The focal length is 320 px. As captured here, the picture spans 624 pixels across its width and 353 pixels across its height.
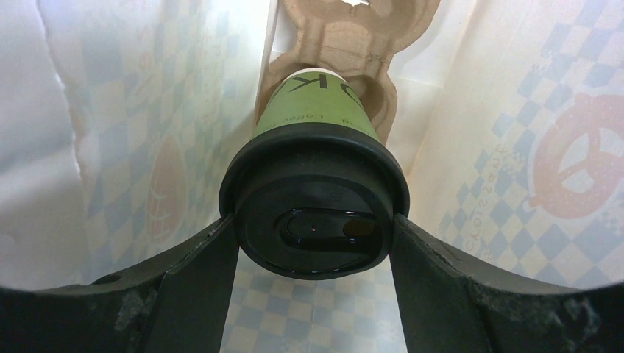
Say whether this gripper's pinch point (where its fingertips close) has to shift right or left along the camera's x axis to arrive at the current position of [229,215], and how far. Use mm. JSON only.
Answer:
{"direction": "left", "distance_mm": 37}

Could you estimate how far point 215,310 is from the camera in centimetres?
11.5

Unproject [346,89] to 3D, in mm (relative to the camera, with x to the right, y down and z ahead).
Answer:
(20, -56, 196)

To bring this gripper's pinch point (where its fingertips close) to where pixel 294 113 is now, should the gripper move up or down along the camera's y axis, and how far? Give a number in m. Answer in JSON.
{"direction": "up", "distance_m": 0.049}

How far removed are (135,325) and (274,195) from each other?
0.244ft

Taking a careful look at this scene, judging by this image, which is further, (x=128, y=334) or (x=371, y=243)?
(x=371, y=243)

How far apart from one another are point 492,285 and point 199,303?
82 millimetres

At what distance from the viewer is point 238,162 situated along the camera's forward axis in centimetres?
13.8

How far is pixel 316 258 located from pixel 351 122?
0.212ft

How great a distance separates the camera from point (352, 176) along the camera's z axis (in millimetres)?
128

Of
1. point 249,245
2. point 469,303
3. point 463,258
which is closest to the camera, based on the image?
point 469,303

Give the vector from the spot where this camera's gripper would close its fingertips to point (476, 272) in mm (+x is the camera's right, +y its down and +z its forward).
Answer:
(42, 5, -68)

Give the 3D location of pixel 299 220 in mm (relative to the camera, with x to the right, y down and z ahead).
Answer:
(-7, 18, 140)

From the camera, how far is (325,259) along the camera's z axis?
0.487 ft

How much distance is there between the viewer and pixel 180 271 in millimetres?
86

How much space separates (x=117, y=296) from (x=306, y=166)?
3.18 inches

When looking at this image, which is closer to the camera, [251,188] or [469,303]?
[469,303]

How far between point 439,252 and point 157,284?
0.078m

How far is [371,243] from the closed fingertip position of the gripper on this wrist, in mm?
29

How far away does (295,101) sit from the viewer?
16.4 centimetres

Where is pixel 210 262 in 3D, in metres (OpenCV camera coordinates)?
(-0.036, 0.028, 0.109)

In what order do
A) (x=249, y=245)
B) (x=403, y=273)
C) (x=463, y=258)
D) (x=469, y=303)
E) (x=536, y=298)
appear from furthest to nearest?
(x=249, y=245) > (x=403, y=273) > (x=463, y=258) > (x=469, y=303) > (x=536, y=298)

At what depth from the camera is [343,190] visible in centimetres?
13.2

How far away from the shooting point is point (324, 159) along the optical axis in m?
0.130

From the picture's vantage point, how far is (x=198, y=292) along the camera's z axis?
0.098 m
